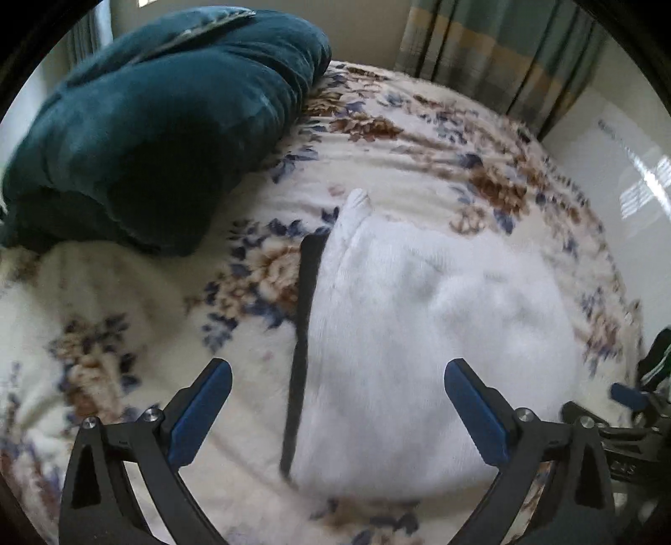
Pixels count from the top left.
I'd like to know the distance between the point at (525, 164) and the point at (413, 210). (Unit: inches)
Roughly 19.2 inches
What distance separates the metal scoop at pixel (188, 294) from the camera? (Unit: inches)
I don't see a metal scoop.
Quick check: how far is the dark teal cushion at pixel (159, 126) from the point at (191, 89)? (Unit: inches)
Roughly 2.3 inches
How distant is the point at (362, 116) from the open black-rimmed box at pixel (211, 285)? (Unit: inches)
I don't see an open black-rimmed box.
